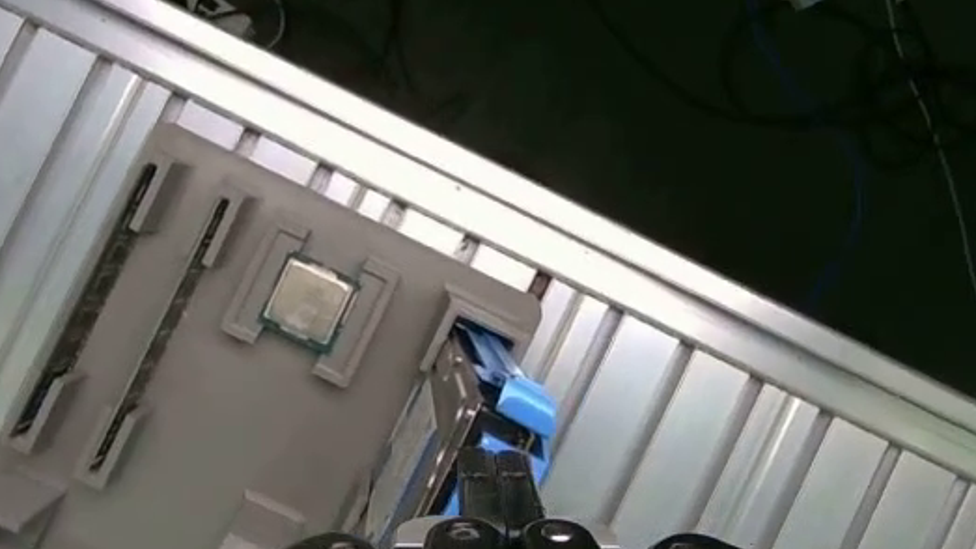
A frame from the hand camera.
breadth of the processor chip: 3.4 centimeters
